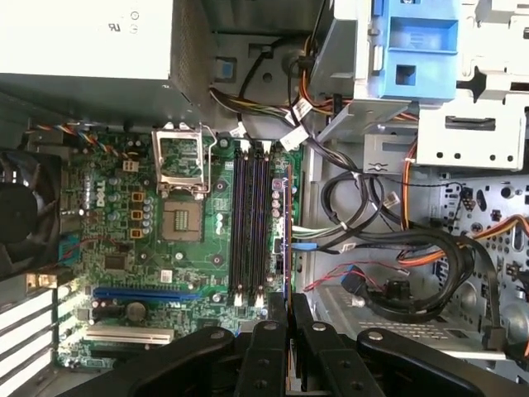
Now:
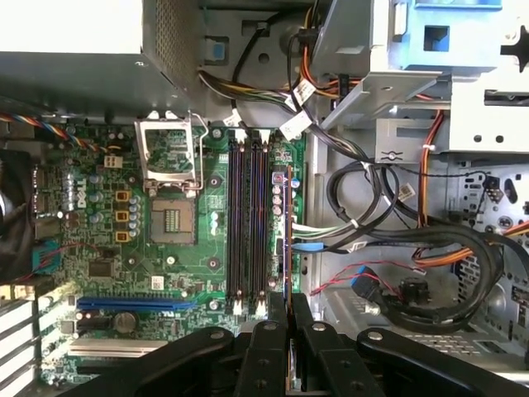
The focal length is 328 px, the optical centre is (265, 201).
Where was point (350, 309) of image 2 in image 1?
[338, 302]
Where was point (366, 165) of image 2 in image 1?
[356, 174]
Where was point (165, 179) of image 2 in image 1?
[177, 182]
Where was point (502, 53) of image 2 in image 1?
[459, 87]
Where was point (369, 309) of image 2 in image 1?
[356, 302]
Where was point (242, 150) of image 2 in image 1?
[246, 158]
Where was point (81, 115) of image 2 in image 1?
[103, 124]
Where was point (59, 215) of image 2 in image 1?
[81, 212]
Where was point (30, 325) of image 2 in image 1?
[49, 312]
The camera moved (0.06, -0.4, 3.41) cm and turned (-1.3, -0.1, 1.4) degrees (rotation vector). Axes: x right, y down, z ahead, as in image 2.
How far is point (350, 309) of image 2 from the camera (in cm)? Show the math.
In image 1: (338, 302)
Lens distortion: small
Corrected for the turn = (338, 302) rotated by (1.3, 0.1, -1.4) degrees = (340, 292)
Disparity in y = 292 - 309 = -17 px
Pixels from centre = 292 - 201 = 91 px
Depth = (focal length × move down - pixels from centre × move ahead) / disparity = (328 × (-0.4) - 91 × 3.41) / (-17) = (-131.2 - 310.31) / (-17) = -441.51 / (-17) = 26.0 cm
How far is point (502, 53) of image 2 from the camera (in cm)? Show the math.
In image 1: (459, 87)
Lens distortion: small
Corrected for the turn = (459, 87) rotated by (1.3, 0.1, -1.4) degrees = (458, 74)
Disparity in x = 458 - 502 = -44 px
Pixels from centre = 458 - 265 = 193 px
Depth = (focal length × move right - pixels from centre × move ahead) / disparity = (328 × 0.06 - 193 × 3.41) / (-44) = (19.68 - 658.13) / (-44) = -638.45 / (-44) = 14.5 cm
